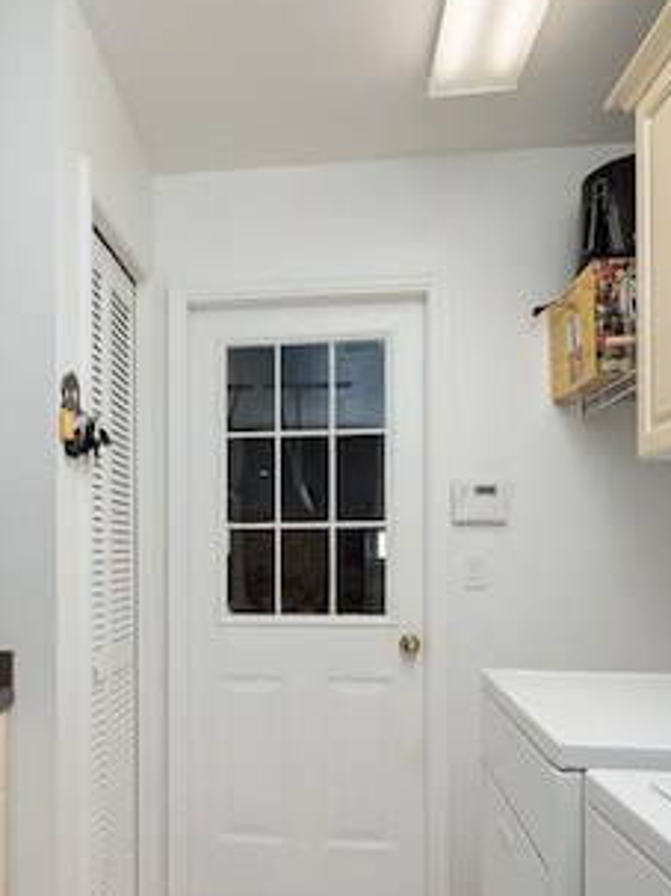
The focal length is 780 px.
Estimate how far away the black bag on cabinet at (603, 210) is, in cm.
217.2
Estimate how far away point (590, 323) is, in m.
2.057
